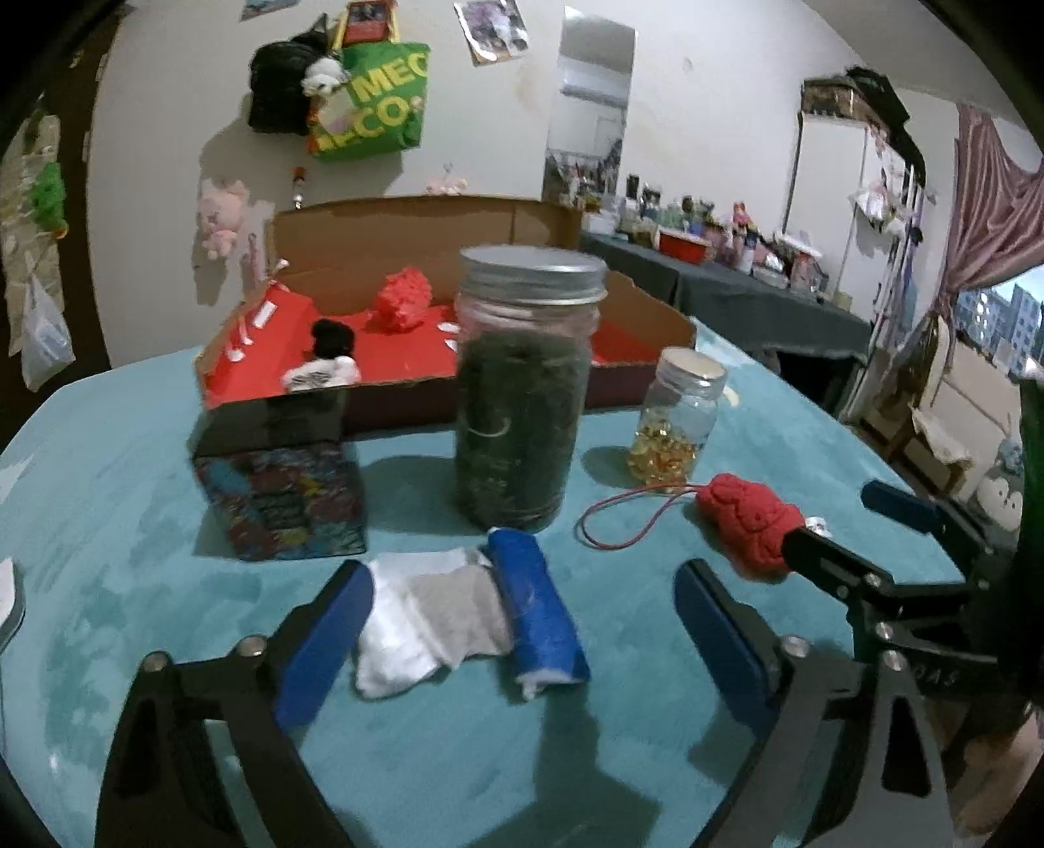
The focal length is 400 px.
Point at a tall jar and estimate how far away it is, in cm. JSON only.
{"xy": [527, 304], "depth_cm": 12.5}
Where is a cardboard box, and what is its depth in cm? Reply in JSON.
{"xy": [342, 248], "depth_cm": 36.9}
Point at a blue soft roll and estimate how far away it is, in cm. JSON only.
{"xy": [549, 655], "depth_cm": 12.4}
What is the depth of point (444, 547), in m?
0.180
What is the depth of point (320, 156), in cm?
77.3
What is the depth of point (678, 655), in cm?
14.3
